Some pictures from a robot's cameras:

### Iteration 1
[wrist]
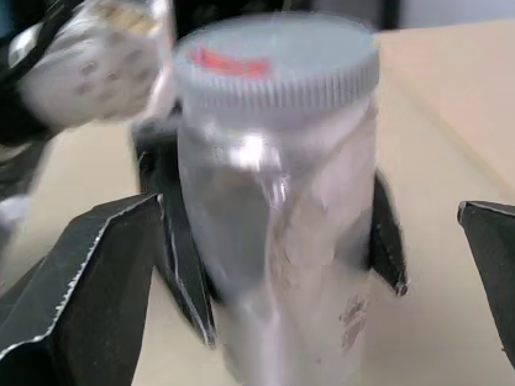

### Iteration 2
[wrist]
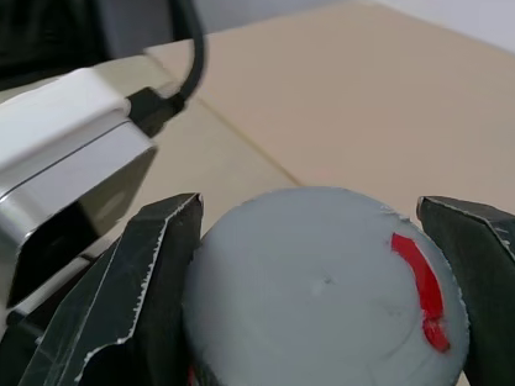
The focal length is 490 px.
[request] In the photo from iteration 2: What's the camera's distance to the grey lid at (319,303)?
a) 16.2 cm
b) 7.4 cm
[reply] b
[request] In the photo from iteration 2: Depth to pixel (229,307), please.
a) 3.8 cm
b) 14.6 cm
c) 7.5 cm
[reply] c
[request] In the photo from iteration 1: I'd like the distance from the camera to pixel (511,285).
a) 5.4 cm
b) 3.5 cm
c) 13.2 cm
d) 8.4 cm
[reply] d
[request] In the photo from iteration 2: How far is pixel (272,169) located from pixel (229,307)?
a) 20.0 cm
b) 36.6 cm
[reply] b
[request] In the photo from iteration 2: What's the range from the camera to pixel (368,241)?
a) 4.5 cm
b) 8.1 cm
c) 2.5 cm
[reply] b
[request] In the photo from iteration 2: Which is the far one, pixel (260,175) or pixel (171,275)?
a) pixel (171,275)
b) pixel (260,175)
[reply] b
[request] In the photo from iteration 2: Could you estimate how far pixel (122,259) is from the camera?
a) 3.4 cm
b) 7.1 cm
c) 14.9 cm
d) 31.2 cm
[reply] b
